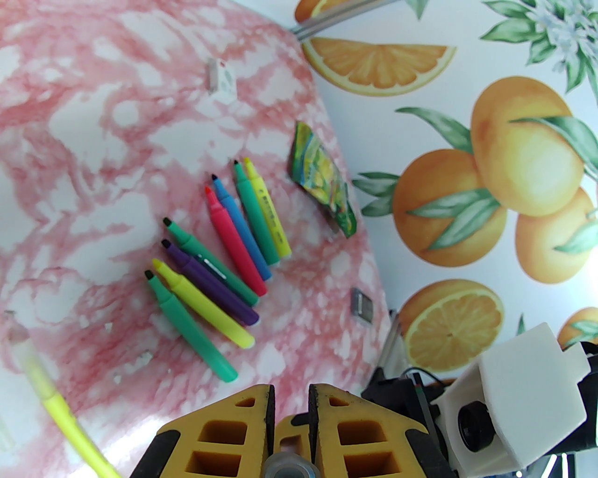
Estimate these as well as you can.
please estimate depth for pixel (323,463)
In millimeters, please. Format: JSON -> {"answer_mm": 53}
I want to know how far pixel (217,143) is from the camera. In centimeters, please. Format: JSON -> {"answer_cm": 31.5}
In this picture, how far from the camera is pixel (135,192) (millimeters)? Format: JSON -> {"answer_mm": 222}
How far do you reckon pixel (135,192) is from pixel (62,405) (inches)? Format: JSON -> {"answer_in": 6.5}
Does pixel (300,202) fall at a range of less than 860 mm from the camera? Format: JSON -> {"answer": true}
